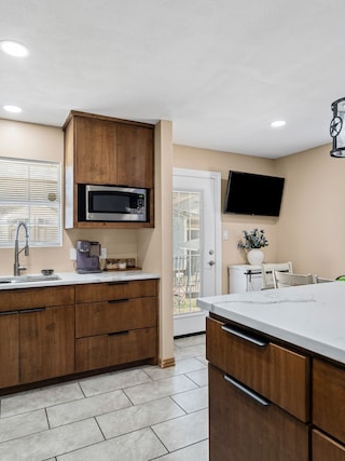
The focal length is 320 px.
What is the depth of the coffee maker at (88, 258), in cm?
329.4
